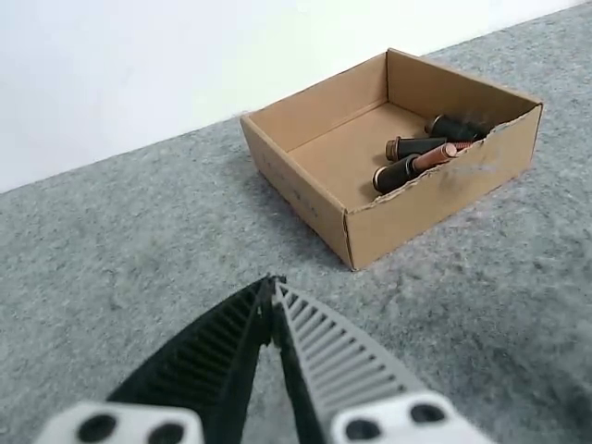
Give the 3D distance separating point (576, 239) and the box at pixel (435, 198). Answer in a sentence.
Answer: The Euclidean distance from point (576, 239) to the box at pixel (435, 198) measures 80 mm.
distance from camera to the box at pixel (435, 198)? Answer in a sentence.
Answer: The box at pixel (435, 198) appears at a camera distance of 251 mm.
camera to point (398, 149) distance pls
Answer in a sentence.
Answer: In this image, the depth of point (398, 149) is roughly 311 mm.
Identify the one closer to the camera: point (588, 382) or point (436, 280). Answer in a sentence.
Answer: The nearer to the camera, of point (588, 382) and point (436, 280), is point (588, 382).
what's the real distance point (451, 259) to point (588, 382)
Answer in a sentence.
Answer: The direct distance between point (451, 259) and point (588, 382) works out to 89 mm.
